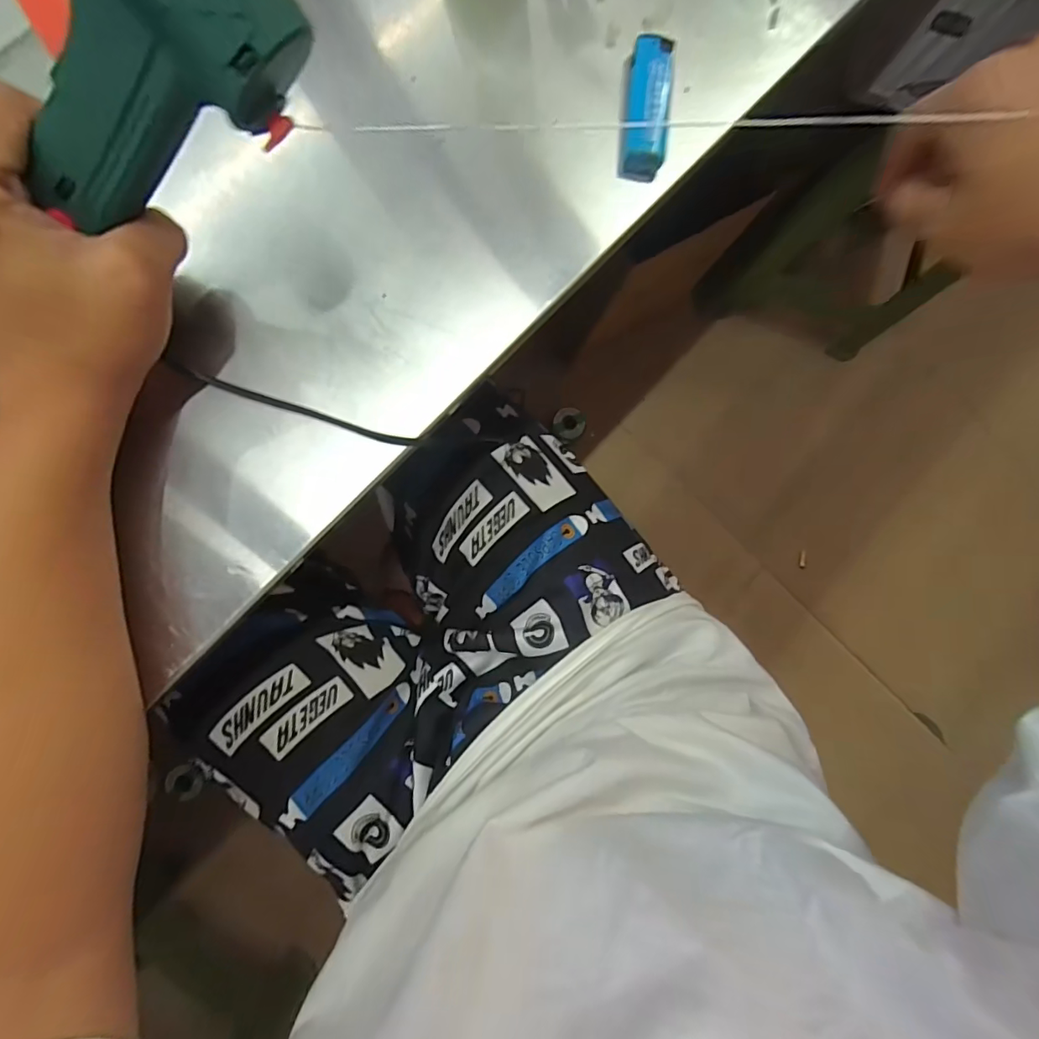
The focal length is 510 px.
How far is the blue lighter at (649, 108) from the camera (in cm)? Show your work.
Opposite edges: (653, 33), (639, 182)
True span ≈ 9.1 cm
Span in the image = sqrt((653 - 639)^2 + (182 - 33)^2) = 150 px
Depth = focal length * true span / span in the image = 510 * 9.1 / 150 = 30.9 cm
